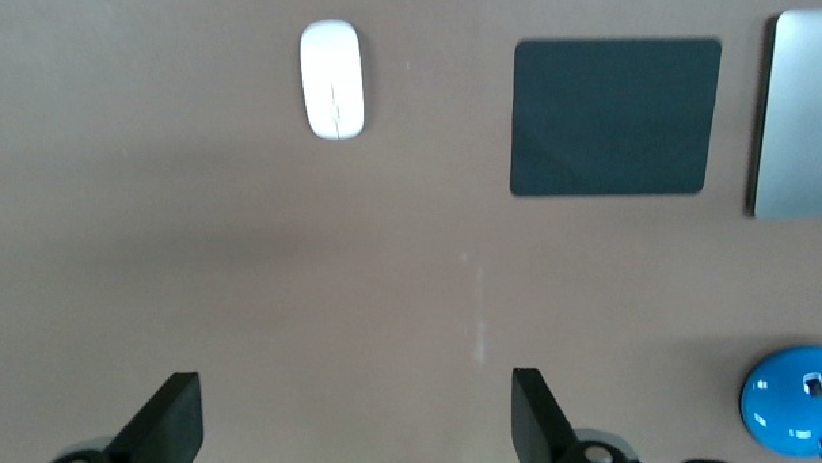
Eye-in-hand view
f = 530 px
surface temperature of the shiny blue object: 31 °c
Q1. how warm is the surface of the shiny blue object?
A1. 31 °c

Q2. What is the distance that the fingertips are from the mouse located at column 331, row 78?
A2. 393 millimeters

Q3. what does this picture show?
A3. a robot gripper's view of a mostly bare tabletop with a white mouse, a dark mat, a silvery flat object and a glossy blue round thing.

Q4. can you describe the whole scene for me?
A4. it's a view looking down at a plain greyish-brown surface with a white mouse and a dark rectangular pad near the top. a silvery flat item is cut off at the upper right, and a shiny blue rounded object sits at the lower right. two black gripper fingers poke in from the bottom edge.

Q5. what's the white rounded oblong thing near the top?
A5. a computer mouse

